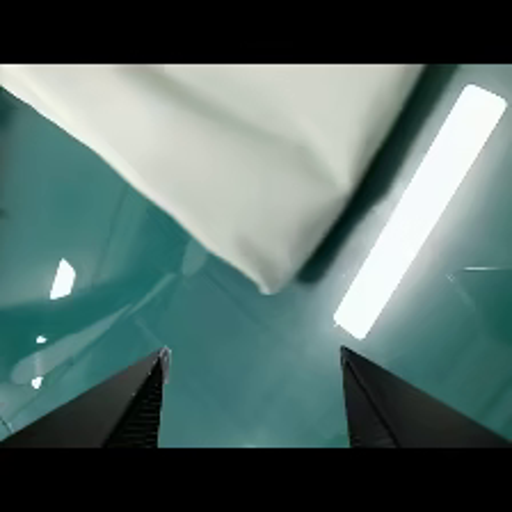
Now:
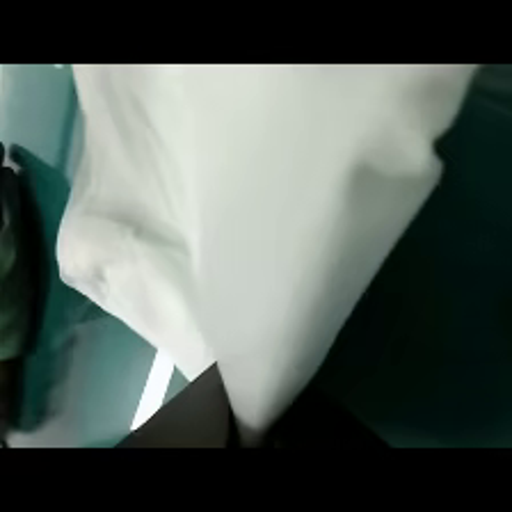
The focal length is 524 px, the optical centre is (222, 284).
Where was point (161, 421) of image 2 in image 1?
on the gripper
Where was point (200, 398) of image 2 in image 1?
on the gripper
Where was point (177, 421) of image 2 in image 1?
on the gripper
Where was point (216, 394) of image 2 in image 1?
on the gripper
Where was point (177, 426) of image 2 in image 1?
on the gripper
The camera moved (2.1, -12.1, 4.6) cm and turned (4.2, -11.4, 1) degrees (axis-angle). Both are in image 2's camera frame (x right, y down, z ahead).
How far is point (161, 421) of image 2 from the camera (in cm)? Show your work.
Match in image 1: it moves with the camera, so can't triangulate
Depth by eye ≈ 11.6 cm
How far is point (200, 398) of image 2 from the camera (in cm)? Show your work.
Match in image 1: it moves with the camera, so can't triangulate
Depth by eye ≈ 12.7 cm
